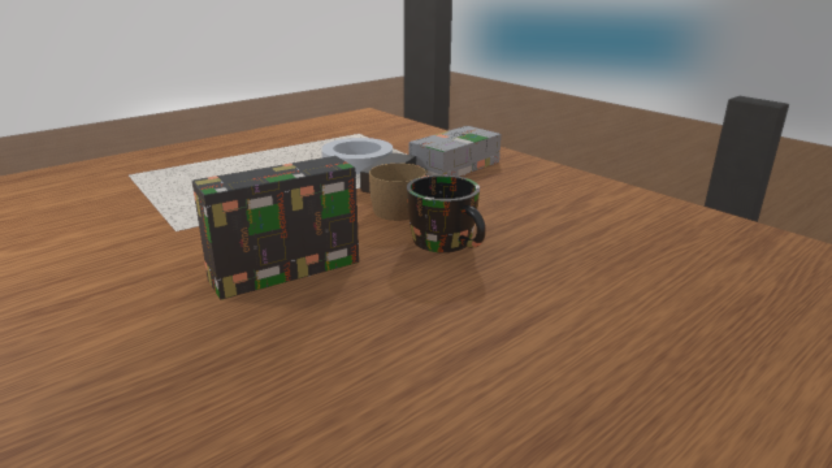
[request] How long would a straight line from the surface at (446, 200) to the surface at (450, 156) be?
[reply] About 9.7in.
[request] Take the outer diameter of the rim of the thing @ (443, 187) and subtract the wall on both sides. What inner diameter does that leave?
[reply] About 2.9in.
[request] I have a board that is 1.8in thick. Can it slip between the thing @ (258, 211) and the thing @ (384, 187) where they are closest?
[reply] Yes.
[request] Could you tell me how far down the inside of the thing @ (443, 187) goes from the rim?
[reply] About 2.5in.
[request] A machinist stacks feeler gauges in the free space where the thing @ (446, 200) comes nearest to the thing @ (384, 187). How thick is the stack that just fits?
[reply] About 1.0in.
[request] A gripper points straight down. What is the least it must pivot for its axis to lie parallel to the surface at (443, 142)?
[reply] About 90°.
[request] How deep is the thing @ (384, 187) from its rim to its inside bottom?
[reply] About 2.0in.
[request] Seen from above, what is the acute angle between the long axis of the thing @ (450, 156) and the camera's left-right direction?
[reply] About 45°.
